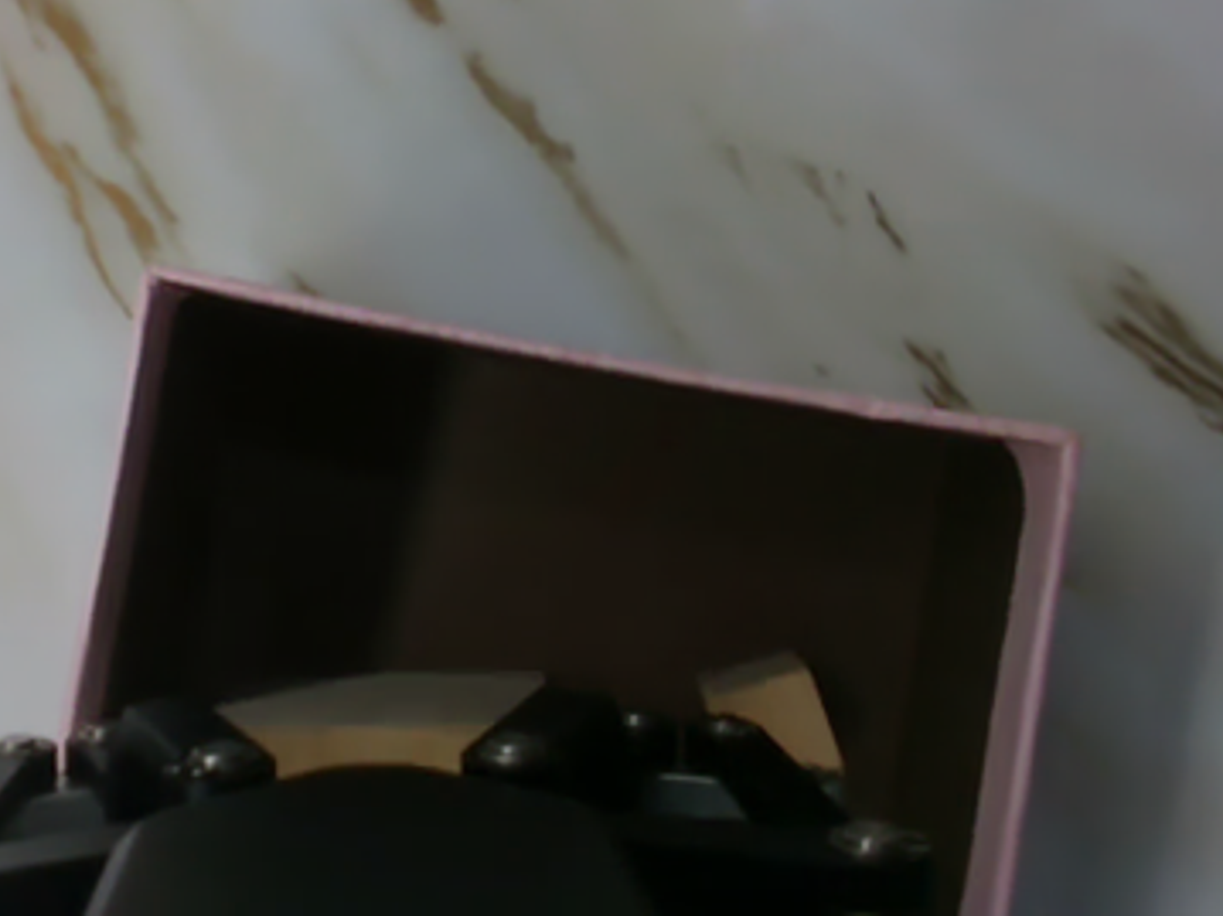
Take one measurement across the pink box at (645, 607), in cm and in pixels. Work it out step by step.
Actual span ≈ 14.4 cm
Edge pixels: (112, 513), (1042, 677)
Span in the image = √((1042 - 112)² + (677 - 513)²) = 944 px
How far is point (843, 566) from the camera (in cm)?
29.7
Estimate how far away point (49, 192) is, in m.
0.321
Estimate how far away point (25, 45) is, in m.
0.323
